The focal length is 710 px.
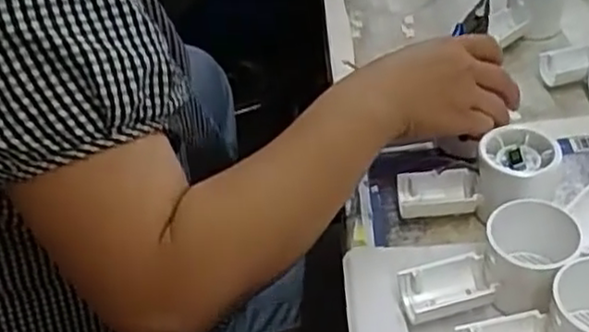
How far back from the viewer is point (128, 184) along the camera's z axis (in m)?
0.417

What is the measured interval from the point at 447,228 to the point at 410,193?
4.0 cm

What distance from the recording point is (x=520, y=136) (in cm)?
49.3

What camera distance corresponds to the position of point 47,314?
0.583m

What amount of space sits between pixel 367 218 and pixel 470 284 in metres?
0.106

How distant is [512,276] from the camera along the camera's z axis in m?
0.418

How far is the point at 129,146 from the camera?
42.2cm

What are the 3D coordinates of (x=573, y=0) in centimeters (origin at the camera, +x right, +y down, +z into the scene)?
(30.4, -18.1, 73.4)

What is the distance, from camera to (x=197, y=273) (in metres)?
0.415

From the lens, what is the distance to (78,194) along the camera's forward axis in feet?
1.354

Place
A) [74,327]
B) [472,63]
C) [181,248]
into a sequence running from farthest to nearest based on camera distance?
[74,327], [472,63], [181,248]

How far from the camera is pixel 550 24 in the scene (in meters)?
0.687

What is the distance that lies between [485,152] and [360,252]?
11.3 cm

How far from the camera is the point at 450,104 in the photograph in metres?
0.484

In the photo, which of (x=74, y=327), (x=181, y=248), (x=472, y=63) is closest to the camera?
(x=181, y=248)

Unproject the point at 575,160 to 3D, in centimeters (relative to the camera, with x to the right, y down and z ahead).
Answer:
(22.8, -0.5, 54.7)

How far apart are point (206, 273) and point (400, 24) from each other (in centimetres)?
43.5

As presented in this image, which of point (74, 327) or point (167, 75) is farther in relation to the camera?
point (74, 327)

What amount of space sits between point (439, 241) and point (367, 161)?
0.080m

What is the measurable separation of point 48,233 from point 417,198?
0.247 m

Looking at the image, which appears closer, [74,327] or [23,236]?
[23,236]

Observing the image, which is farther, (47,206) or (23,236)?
(23,236)

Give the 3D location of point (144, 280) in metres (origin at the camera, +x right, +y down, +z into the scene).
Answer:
(-0.082, 0.065, 0.418)
